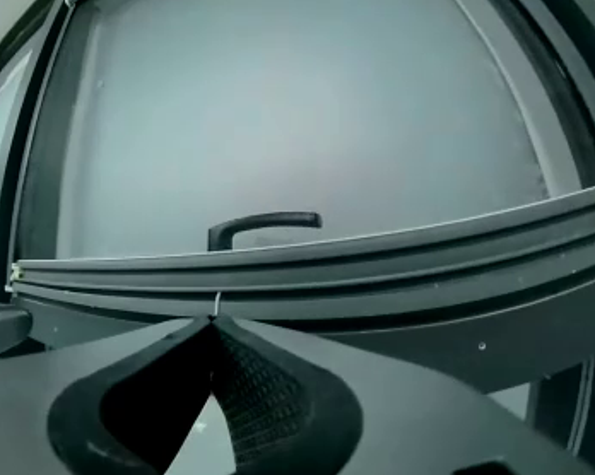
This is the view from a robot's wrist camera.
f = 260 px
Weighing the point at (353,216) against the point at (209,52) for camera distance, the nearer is the point at (353,216).
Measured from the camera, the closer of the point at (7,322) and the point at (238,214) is the point at (7,322).
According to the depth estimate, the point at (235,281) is 220 millimetres from the camera.
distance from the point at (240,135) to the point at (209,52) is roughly 182 millimetres
